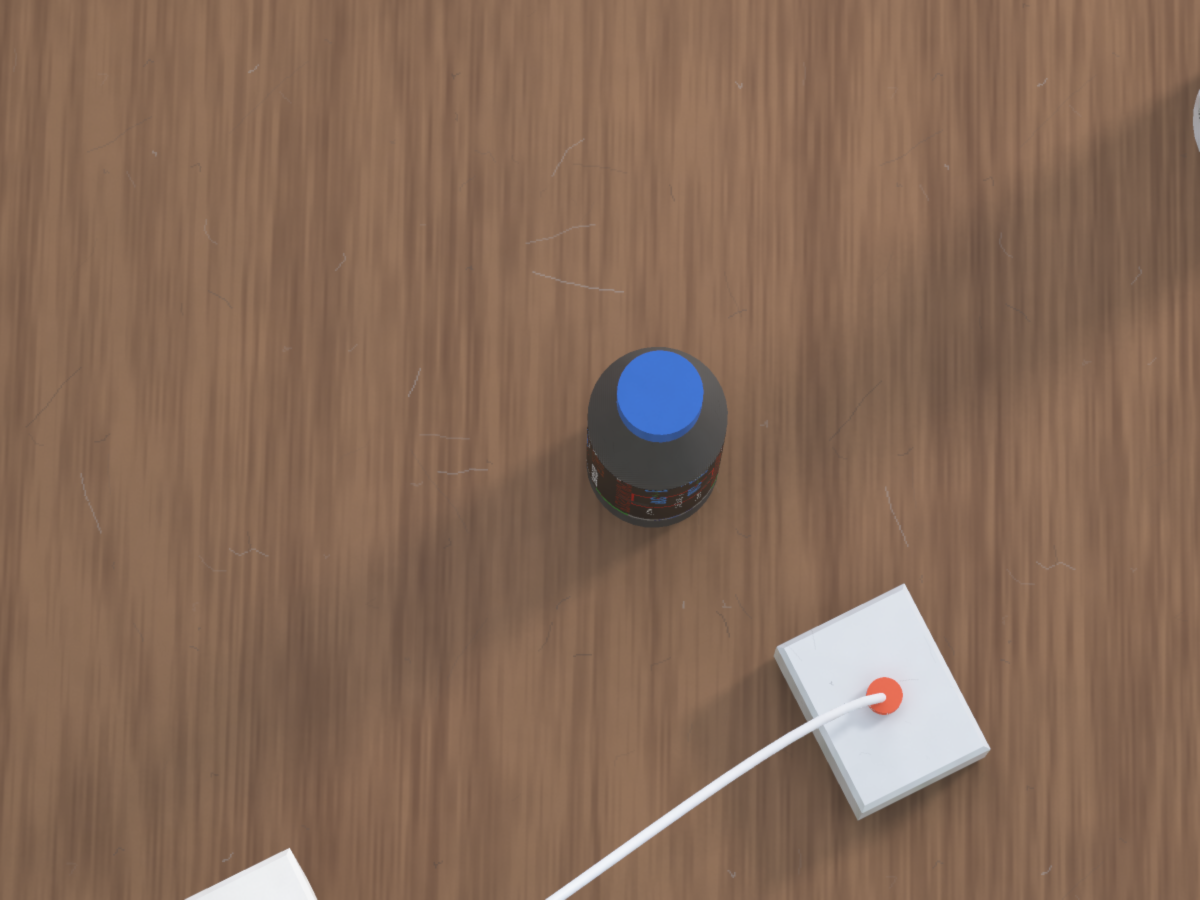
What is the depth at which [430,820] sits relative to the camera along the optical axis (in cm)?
157.7

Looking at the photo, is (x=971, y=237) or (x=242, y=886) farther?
(x=971, y=237)

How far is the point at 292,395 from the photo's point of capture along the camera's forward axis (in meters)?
1.61

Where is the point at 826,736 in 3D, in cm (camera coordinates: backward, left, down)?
(-155.9, -8.3, 10.5)

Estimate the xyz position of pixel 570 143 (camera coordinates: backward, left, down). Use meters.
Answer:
(-1.629, 0.011, -0.117)

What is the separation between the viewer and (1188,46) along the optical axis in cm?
163.9

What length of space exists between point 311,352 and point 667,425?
188mm

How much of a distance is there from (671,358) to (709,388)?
0.03m

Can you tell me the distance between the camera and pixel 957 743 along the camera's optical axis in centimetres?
155.8

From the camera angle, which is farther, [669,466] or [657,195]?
[657,195]

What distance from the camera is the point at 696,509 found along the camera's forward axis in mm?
1597

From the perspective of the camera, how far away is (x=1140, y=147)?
1.63 metres

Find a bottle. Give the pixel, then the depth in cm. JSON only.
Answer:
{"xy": [655, 436], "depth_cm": 148.4}

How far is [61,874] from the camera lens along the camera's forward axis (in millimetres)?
1572

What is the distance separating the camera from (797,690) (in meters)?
1.57

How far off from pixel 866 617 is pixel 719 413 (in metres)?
0.11

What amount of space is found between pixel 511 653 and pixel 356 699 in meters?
0.06

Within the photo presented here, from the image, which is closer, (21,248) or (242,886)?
(242,886)
